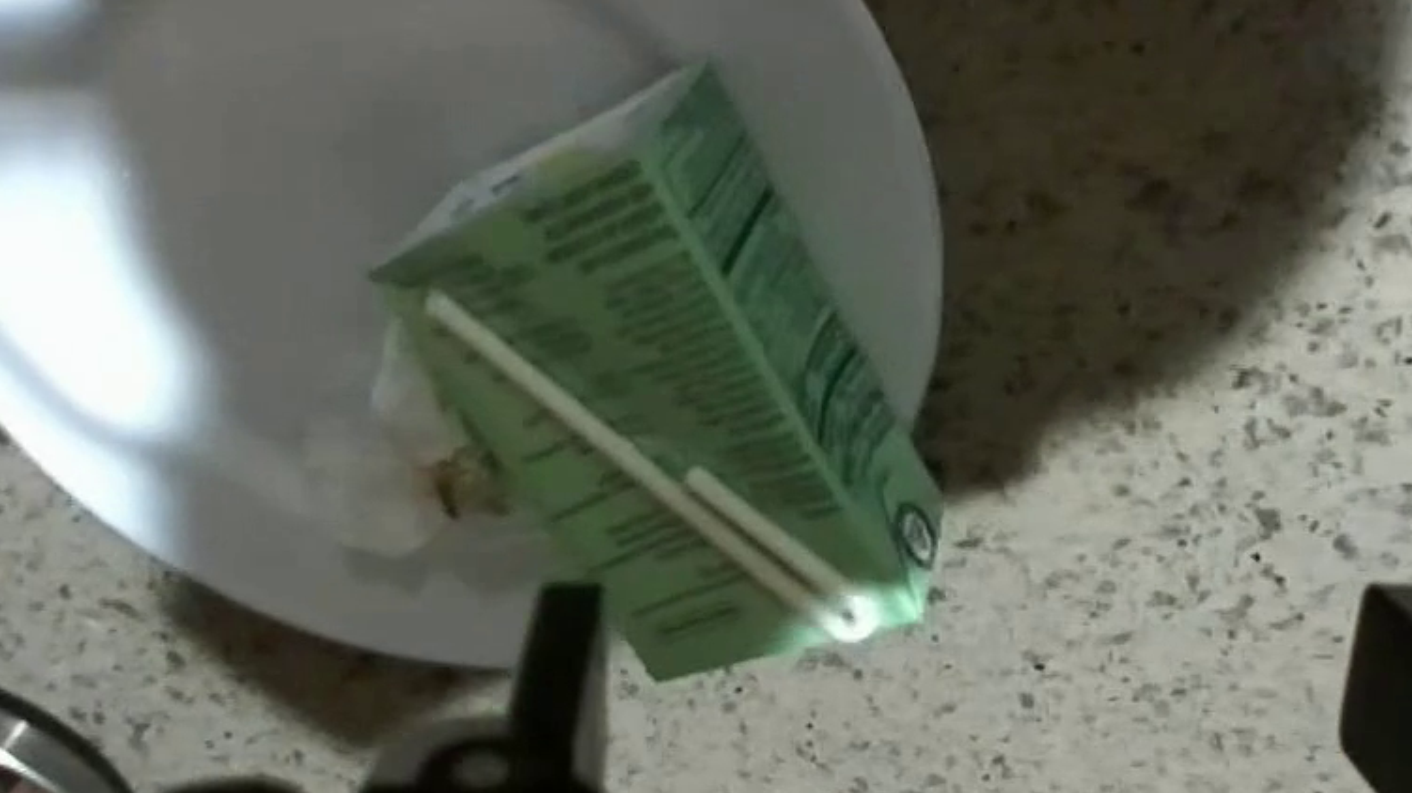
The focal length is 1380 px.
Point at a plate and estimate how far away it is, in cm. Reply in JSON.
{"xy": [230, 14], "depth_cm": 26.6}
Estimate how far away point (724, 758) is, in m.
0.40
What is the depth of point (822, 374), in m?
0.27
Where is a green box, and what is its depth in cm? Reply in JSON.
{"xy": [615, 248], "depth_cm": 23.5}
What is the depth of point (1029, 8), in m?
0.25
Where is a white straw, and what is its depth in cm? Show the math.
Location: (448, 314)
Edge pixels: (427, 296), (865, 629)
Apparent size = sqrt((865 - 427)^2 + (629 - 296)^2) = 550 px
Physical size ≈ 10.6 cm
Distance = focal length * physical size / apparent size = 1380 * 10.6 / 550 = 26.6 cm
